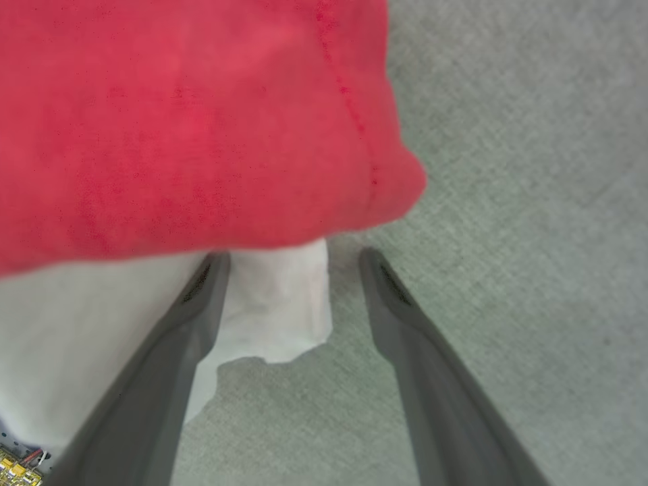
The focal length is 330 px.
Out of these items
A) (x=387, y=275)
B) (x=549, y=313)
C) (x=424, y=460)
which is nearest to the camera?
(x=424, y=460)

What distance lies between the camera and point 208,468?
13.4 cm

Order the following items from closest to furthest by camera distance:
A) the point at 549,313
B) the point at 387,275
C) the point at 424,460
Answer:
1. the point at 424,460
2. the point at 387,275
3. the point at 549,313

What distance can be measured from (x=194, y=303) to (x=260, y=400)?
0.06 metres

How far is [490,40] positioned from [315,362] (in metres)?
0.11

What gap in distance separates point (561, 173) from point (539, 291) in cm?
3.7

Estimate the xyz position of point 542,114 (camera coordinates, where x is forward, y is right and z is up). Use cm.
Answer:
(9.4, 5.9, 3.5)

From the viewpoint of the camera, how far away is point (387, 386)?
4.70 inches

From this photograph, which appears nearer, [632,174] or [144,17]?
[144,17]

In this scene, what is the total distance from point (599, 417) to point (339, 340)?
0.10m

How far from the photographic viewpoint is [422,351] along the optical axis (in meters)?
0.07

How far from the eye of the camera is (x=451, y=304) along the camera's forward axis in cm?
11.0

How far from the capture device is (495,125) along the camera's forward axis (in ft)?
0.31

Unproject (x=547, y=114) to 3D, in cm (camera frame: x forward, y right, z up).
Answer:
(9.4, 6.1, 3.5)

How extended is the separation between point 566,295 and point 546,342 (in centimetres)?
1.7

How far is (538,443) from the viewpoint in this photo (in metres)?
0.13

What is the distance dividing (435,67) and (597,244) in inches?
2.91

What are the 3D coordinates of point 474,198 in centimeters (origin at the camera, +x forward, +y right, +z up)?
(10.0, 4.3, 1.3)

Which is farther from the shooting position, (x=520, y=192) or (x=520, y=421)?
(x=520, y=421)

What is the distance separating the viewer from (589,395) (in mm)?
125

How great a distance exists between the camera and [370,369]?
0.384ft

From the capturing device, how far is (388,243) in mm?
103

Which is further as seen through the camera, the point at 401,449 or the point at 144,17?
the point at 401,449
